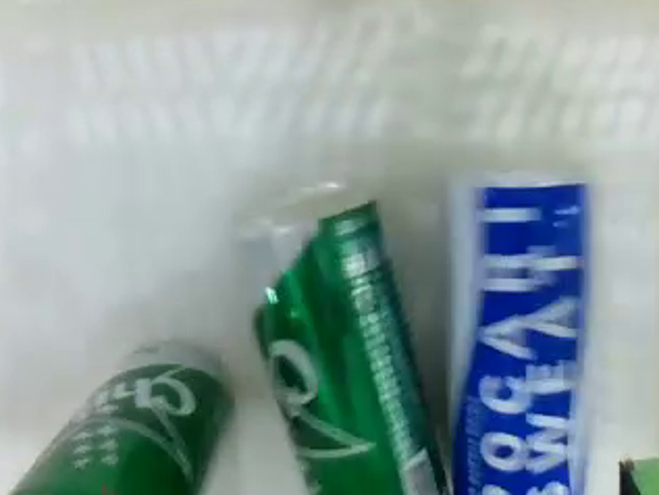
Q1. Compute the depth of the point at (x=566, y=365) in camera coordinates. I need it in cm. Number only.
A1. 21.8

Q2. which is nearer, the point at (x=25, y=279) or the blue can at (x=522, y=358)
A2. blue can at (x=522, y=358)

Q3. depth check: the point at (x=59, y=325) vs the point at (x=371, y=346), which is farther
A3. point at (x=59, y=325)

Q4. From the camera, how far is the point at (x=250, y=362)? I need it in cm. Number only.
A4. 28.3

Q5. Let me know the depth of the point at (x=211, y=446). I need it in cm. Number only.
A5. 25.0

